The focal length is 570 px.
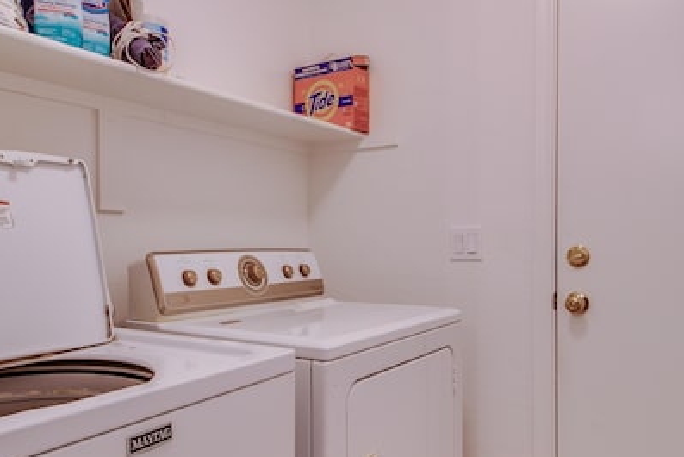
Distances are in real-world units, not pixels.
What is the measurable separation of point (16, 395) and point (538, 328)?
59.6 inches

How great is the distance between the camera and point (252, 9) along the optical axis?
2.23 metres

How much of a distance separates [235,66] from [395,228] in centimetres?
84

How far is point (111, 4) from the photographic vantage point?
62.5 inches

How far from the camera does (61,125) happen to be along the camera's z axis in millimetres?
1570

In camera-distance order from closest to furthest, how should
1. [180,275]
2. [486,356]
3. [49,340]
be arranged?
[49,340], [180,275], [486,356]

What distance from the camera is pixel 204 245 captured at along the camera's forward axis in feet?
6.47

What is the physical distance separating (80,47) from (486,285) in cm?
143

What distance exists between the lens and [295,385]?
1197 mm

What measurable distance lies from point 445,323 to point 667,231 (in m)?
0.71

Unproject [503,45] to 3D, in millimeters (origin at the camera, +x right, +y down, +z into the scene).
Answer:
(550, -616, 2020)

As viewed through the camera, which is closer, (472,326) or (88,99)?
(88,99)

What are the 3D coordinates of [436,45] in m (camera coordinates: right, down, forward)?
(0.35, -0.66, 2.17)

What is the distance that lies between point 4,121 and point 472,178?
4.75 ft

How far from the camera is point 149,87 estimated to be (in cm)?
161

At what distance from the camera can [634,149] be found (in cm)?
179

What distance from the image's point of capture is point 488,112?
6.69 ft

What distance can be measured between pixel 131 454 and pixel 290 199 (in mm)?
1654

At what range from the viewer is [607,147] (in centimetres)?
183

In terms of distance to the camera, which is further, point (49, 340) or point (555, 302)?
point (555, 302)

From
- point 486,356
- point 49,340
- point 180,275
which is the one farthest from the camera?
point 486,356

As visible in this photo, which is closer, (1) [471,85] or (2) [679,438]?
(2) [679,438]

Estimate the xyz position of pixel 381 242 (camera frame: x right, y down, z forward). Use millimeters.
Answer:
(154, 58, 2258)
